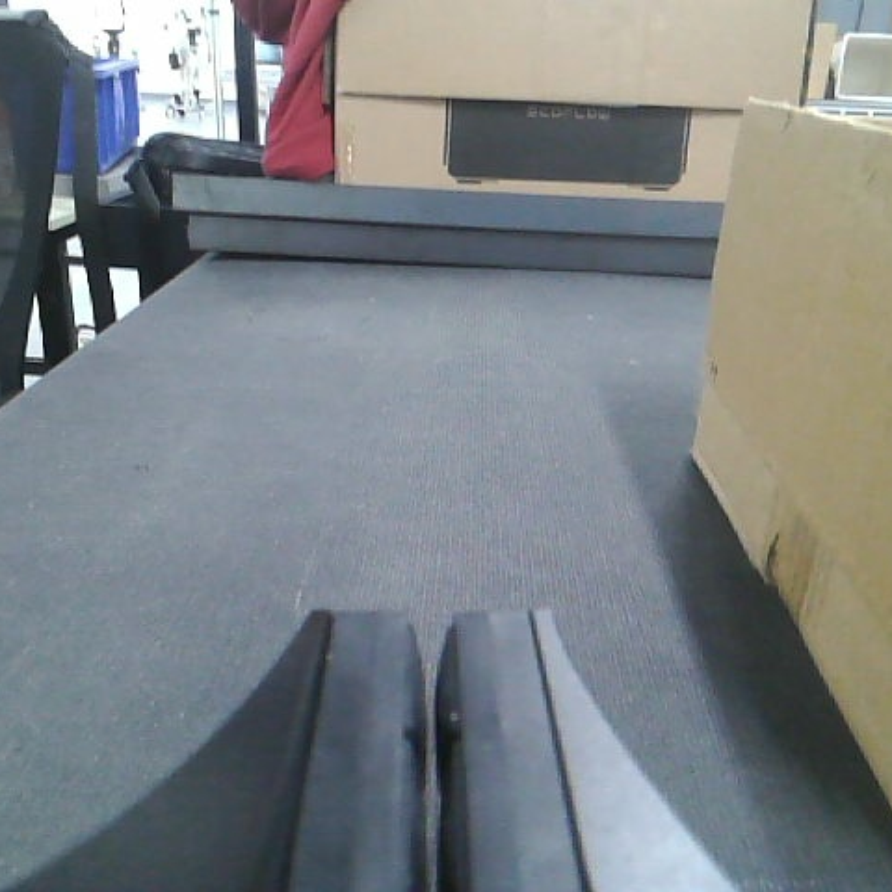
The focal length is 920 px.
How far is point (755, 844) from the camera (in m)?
0.283
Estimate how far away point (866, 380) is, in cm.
30.8
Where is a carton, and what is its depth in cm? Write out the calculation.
Pixel: (865, 445)
Opposite edges: (862, 119), (862, 746)
Apparent span = 746 − 119 = 627 px
Actual span ≈ 21.4 cm
Depth = focal length × actual span ÷ apparent span = 920 × 21.4 ÷ 627 = 31.4 cm
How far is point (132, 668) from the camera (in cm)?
35.3
